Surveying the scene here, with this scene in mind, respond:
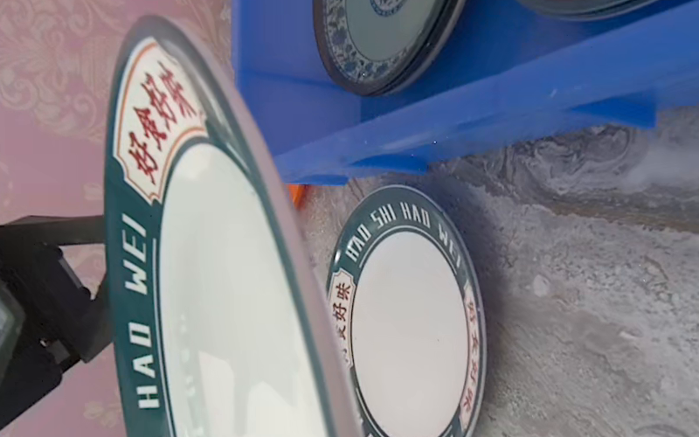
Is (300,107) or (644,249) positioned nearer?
(644,249)

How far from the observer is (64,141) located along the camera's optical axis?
75.0 cm

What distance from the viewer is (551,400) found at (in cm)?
28.3

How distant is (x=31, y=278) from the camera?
25.8cm

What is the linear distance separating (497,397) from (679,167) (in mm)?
148

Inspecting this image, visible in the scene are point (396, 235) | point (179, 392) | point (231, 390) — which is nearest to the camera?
point (231, 390)

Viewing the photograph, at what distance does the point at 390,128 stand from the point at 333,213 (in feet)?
0.839

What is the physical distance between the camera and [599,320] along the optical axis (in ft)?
0.859

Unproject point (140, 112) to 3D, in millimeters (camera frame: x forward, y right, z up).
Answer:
(162, -55, 26)

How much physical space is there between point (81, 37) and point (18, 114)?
0.118 metres

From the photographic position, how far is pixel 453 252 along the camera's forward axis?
0.335 meters

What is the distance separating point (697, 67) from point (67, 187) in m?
0.747

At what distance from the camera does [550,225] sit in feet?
0.951

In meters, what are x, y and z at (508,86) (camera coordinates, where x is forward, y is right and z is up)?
(0.184, 0.049, 0.037)

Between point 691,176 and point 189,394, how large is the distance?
0.203 m

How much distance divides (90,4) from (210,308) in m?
0.720

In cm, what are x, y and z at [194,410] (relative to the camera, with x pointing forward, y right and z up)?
(18.5, -4.9, -5.8)

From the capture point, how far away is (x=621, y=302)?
0.253 m

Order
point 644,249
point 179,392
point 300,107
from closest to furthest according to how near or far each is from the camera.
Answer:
1. point 179,392
2. point 644,249
3. point 300,107

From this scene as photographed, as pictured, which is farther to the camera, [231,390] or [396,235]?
[396,235]

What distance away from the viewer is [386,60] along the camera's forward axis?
1.221 feet

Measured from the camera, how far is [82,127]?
761 mm

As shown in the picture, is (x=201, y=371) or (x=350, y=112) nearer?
(x=201, y=371)
